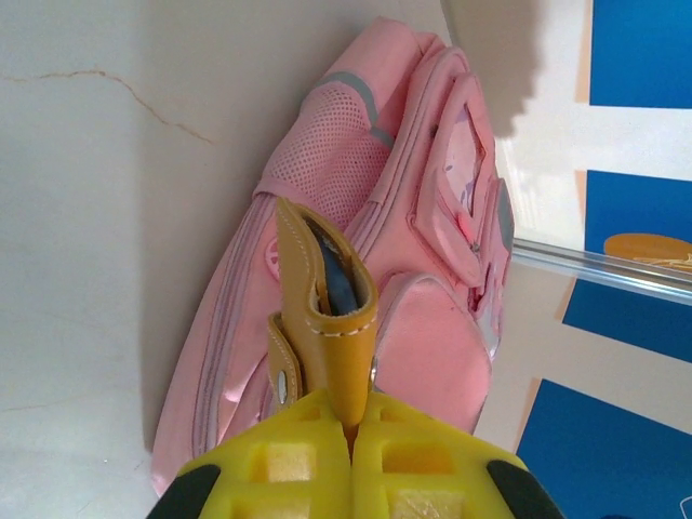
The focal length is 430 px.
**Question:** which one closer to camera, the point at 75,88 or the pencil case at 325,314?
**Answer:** pencil case at 325,314

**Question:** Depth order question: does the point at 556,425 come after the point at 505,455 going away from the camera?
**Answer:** Yep.

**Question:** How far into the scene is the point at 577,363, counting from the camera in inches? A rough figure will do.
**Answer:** 30

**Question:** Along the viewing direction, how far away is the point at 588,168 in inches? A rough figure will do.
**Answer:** 24

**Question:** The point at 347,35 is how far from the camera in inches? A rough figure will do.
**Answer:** 13

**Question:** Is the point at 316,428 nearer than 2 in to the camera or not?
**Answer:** Nope.

